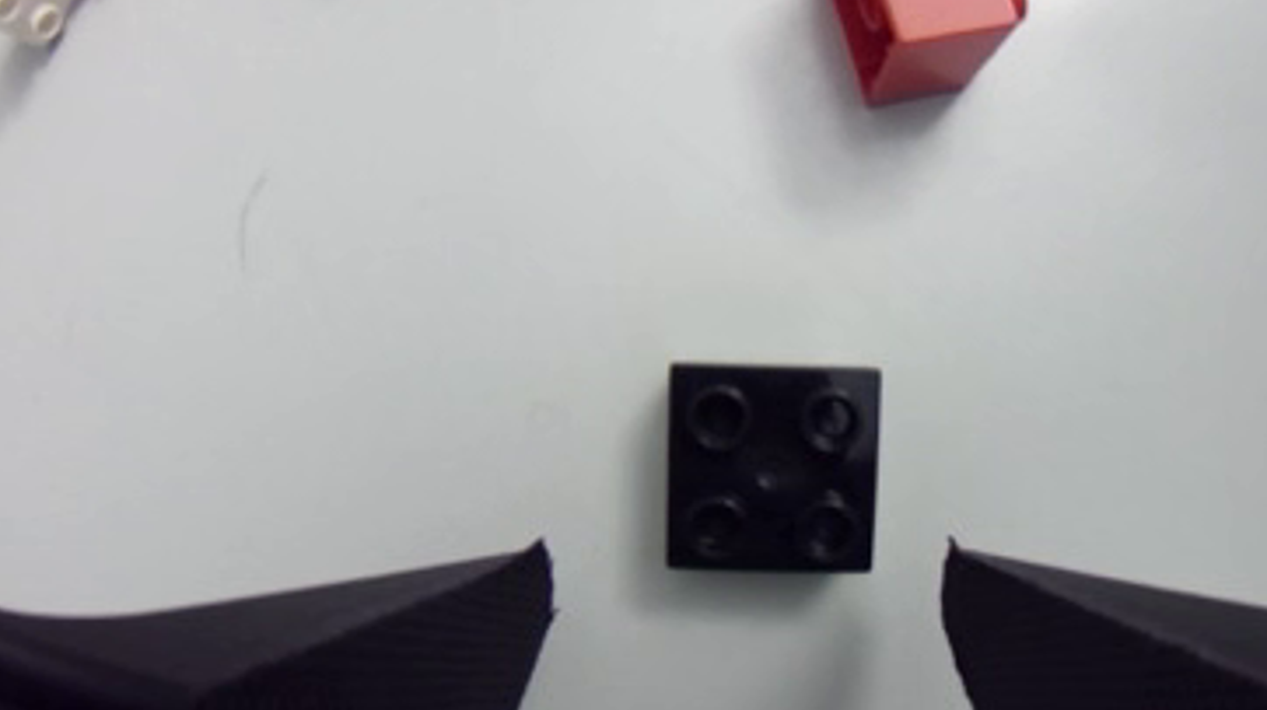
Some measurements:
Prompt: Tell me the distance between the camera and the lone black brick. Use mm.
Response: I'd say 117 mm.

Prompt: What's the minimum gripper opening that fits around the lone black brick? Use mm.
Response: Close to 31 mm.

